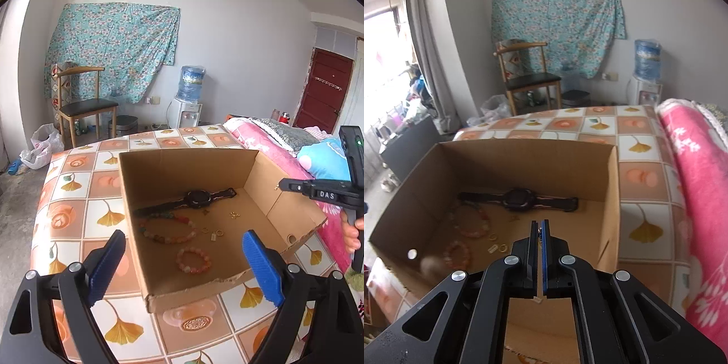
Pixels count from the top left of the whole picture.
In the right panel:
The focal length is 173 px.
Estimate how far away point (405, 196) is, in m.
0.21
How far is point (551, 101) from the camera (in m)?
1.54
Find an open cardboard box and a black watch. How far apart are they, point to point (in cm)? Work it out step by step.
Open cardboard box: pixel (509, 159), depth ≈ 25.8 cm
Black watch: pixel (518, 199), depth ≈ 27.9 cm
Gap across the image ≈ 6.4 cm
Depth gap = 27.9 - 25.8 = 2.1 cm
Total distance = sqrt(gap across the image^2 + depth gap^2) = sqrt(6.4^2 + 2.1^2) = 6.7 cm
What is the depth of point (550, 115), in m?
0.53
